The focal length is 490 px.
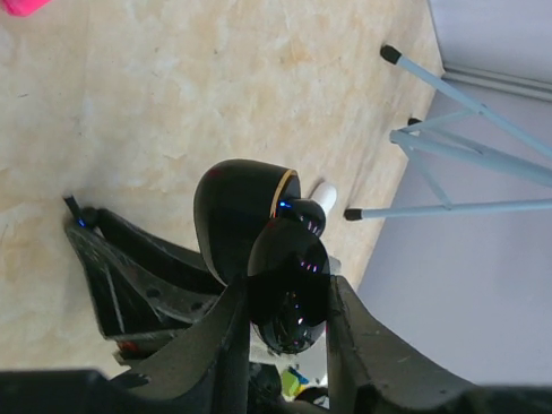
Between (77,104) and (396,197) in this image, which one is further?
(396,197)

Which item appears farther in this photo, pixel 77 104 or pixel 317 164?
pixel 317 164

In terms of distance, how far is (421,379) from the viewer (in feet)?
0.247

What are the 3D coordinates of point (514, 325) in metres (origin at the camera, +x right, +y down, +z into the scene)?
(0.438, 0.217, 0.874)

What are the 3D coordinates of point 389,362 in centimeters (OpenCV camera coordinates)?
(2.0, 2.7, 8.4)

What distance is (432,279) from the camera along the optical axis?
3.115 ft

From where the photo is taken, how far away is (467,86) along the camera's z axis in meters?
1.007

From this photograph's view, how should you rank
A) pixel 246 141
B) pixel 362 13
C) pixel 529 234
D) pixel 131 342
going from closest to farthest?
pixel 131 342 < pixel 246 141 < pixel 362 13 < pixel 529 234

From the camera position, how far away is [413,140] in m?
0.763

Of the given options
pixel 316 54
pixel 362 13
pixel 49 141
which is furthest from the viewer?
pixel 362 13

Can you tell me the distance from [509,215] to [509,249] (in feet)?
0.213

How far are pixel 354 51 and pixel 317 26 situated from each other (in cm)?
10.7

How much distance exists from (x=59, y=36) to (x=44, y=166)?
76 millimetres

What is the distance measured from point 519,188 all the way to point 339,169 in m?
0.449

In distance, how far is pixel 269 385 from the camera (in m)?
0.326

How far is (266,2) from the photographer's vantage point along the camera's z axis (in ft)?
1.410

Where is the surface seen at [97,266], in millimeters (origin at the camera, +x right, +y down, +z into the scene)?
(-117, 39, 323)

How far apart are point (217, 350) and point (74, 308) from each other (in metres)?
0.302

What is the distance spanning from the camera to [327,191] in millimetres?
632

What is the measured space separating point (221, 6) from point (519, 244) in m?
0.751

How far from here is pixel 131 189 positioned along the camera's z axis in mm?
365

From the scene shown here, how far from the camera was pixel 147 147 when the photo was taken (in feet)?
1.200

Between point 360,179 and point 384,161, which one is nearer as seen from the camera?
point 360,179
